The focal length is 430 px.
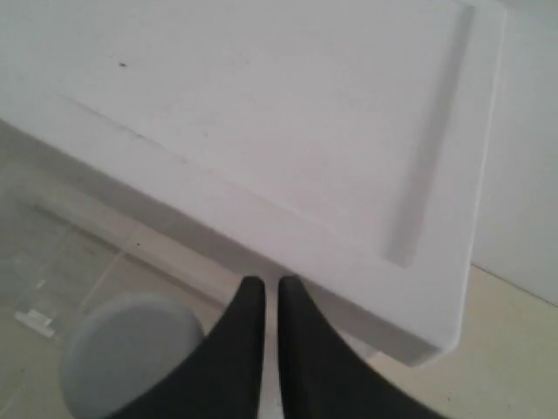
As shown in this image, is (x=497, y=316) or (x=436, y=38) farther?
(x=497, y=316)

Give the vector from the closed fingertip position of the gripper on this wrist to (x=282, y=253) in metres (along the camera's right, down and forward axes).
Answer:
(0.002, -0.014, 0.005)

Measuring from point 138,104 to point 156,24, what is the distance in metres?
0.051

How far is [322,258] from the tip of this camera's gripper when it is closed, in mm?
19

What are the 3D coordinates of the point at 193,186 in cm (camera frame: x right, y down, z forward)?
(-2.6, -0.1, 13.3)

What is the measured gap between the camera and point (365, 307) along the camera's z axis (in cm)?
12.1

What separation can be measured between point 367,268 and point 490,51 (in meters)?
0.164

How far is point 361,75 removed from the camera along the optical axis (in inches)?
7.52

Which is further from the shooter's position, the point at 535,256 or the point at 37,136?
the point at 535,256

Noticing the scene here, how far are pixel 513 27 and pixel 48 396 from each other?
388 millimetres

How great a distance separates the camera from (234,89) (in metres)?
0.167

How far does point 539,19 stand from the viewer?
0.268 metres

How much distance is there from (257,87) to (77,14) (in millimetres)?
78

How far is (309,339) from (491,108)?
0.526ft

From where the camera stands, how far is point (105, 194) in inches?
5.45

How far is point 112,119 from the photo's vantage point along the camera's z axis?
0.142m

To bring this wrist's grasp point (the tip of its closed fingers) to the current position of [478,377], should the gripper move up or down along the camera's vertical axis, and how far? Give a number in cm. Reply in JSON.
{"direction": "down", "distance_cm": 12.8}

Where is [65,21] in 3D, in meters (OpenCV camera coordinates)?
(-0.082, -0.066, 0.169)

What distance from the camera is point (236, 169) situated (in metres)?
0.142

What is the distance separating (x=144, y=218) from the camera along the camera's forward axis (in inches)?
5.47

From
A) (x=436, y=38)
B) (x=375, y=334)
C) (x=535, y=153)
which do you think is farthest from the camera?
(x=535, y=153)

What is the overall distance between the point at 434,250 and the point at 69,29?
6.15 inches

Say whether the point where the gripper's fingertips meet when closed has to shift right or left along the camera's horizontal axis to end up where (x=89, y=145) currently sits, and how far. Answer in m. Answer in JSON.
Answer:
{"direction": "left", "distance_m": 0.057}

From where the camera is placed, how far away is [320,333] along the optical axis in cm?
8.7

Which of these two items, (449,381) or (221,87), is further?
(449,381)

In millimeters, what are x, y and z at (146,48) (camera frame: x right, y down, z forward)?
(-52, -56, 171)

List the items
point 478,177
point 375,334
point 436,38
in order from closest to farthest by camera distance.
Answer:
1. point 375,334
2. point 478,177
3. point 436,38
